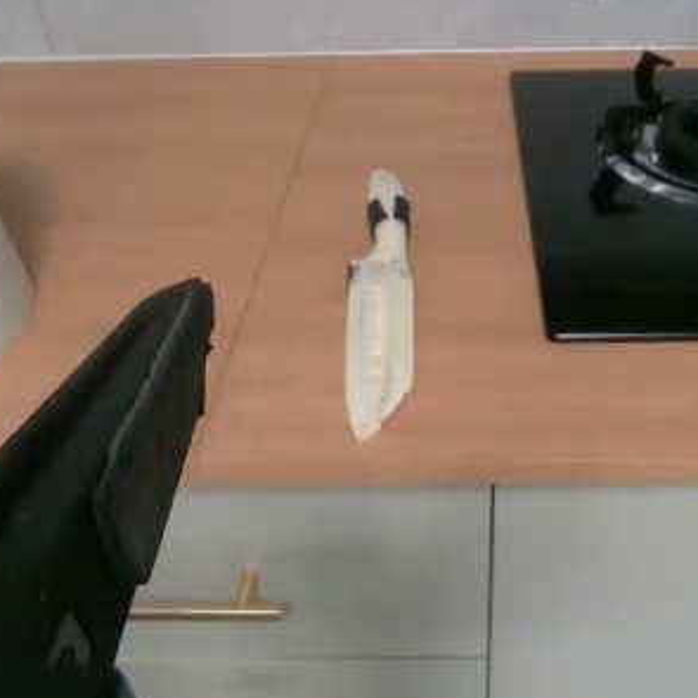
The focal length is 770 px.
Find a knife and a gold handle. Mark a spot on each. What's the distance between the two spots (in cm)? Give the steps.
Knife: pixel (379, 282), depth: about 50.2 cm
Gold handle: pixel (190, 611), depth: about 48.9 cm
Gap in the image plane: about 24.2 cm
Depth gap = 50.2 - 48.9 = 1.3 cm
Total distance = sqrt(gap in the image plane^2 + depth gap^2) = sqrt(24.2^2 + 1.3^2) = 24.2 cm
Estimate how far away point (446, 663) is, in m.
0.595
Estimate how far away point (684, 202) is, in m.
0.596
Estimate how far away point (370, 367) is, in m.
0.444
